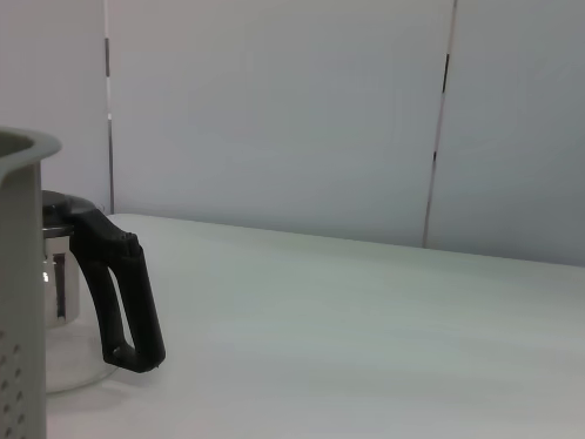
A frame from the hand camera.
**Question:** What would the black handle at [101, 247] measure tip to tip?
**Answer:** about 11.0 cm

